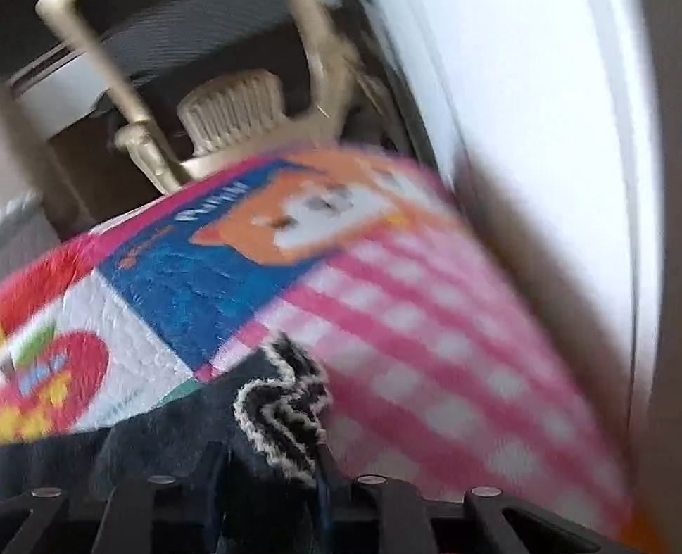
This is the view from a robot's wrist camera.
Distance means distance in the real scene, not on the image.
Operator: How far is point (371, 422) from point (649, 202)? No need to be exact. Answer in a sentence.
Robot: The estimated distance from point (649, 202) to point (371, 422) is 5 inches.
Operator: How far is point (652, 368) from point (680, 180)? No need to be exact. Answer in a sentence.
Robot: The estimated distance from point (680, 180) to point (652, 368) is 3 inches.
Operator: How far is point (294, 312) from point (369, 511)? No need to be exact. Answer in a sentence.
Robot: The estimated distance from point (369, 511) to point (294, 312) is 7 inches.
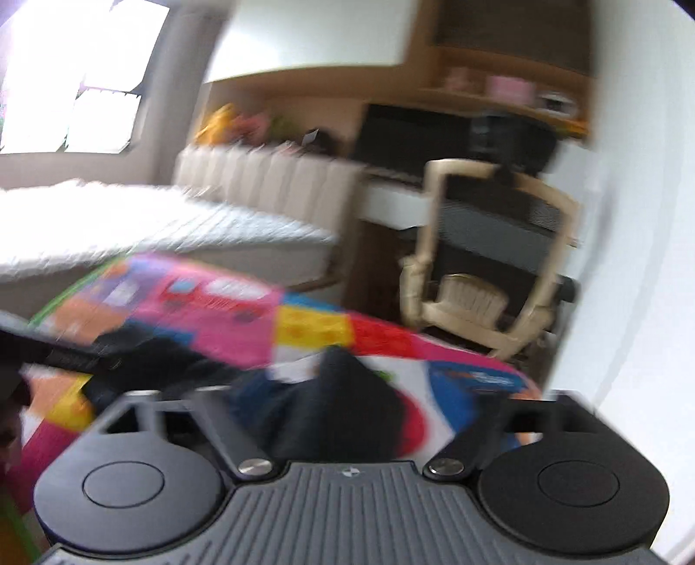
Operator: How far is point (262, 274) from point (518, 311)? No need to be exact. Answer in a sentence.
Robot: The estimated distance from point (518, 311) to point (262, 274) is 32 inches.
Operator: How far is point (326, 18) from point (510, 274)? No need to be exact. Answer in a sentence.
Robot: The estimated distance from point (510, 274) to point (326, 18) is 64 inches.
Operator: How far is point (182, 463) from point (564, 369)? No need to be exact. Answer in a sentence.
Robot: The estimated distance from point (564, 369) to point (182, 463) is 35 inches.
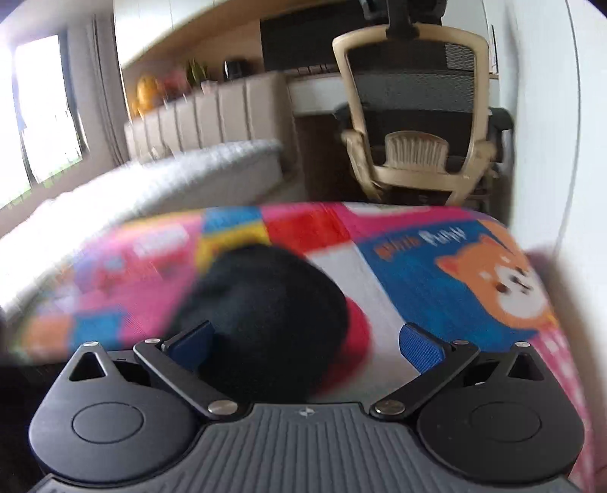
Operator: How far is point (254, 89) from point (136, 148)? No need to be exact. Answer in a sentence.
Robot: The estimated distance from point (136, 148) to point (254, 89) is 45 inches.
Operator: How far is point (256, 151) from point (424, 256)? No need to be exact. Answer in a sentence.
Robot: The estimated distance from point (424, 256) to point (256, 151) is 38 inches.
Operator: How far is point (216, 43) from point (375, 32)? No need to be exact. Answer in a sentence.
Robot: The estimated distance from point (375, 32) to point (216, 43) is 62 inches.
